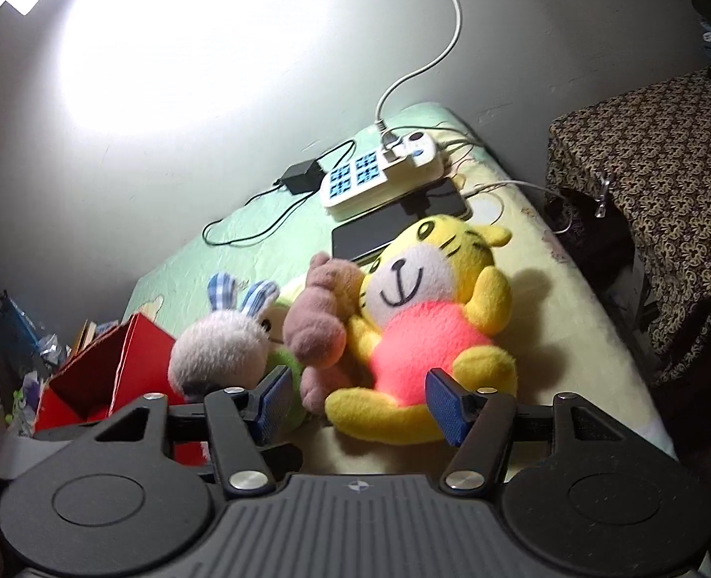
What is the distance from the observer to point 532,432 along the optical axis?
8.5 centimetres

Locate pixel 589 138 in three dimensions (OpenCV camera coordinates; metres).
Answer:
(0.411, -0.263, 0.515)

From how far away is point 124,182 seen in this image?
2.037 feet

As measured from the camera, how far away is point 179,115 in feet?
1.820

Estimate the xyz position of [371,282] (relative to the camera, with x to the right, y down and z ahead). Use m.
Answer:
(0.012, -0.005, 0.282)

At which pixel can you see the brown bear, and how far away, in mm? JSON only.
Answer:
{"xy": [321, 328], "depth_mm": 243}

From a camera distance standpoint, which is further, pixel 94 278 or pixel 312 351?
pixel 94 278

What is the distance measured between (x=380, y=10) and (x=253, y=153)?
34.2 centimetres

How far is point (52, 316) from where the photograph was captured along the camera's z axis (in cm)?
82.5

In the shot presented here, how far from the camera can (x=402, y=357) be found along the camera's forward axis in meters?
0.232

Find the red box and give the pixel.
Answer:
[111,378]

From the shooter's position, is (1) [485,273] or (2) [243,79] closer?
(1) [485,273]

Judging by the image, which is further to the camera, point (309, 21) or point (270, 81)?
point (270, 81)

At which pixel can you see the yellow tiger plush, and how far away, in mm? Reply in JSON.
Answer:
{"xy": [423, 338], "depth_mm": 230}

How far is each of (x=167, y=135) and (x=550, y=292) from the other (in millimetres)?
656

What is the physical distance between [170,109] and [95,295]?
557 mm

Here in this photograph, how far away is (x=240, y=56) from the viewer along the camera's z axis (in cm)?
50.4

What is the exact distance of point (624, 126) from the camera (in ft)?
1.601

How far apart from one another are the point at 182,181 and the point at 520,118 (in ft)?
2.225

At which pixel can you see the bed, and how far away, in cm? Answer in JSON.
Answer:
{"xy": [566, 318], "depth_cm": 25.6}

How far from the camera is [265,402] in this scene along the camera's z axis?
98 millimetres
